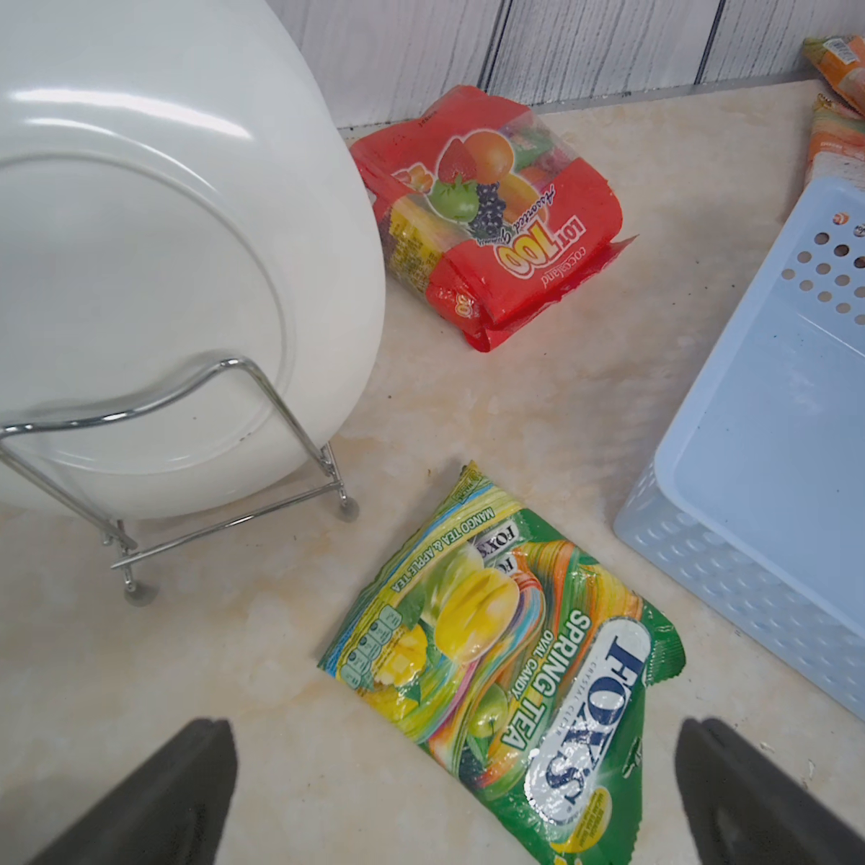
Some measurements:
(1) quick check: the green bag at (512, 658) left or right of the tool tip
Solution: Right
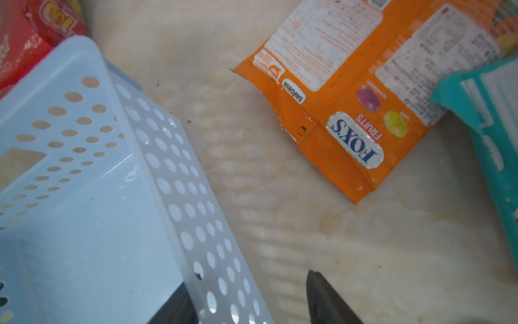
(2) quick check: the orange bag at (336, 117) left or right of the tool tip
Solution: Right
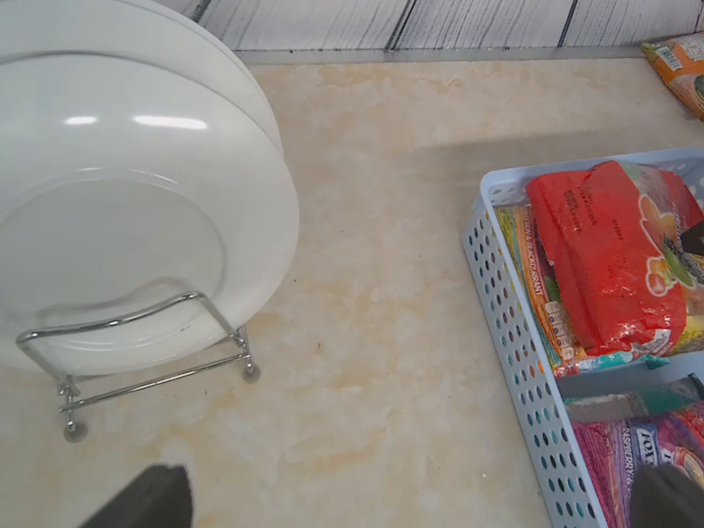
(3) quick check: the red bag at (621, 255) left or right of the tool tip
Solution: Right
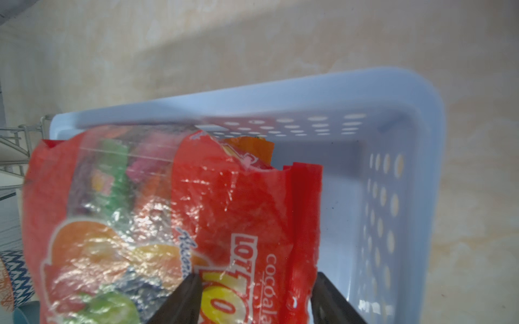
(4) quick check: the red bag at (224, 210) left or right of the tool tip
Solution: Left
